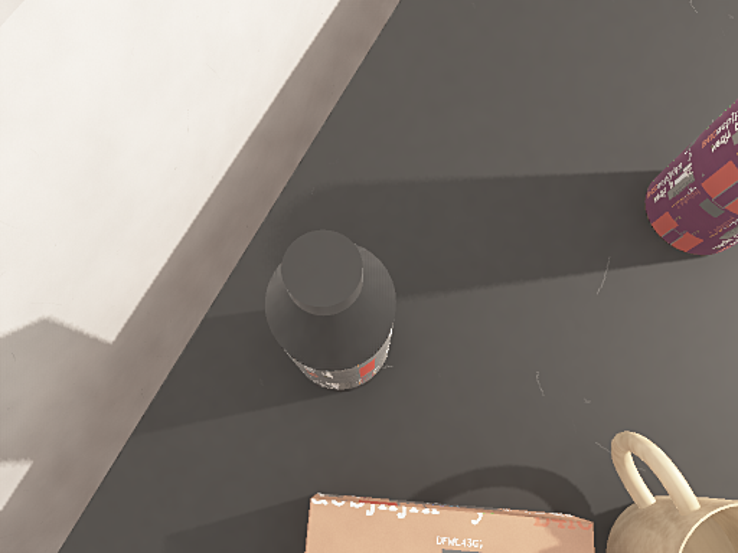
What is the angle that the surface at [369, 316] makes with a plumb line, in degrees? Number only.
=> 29
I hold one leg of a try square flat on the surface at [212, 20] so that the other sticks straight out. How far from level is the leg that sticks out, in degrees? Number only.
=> 0
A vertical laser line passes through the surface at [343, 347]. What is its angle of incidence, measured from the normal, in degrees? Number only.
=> 61
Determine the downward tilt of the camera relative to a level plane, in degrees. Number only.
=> 72
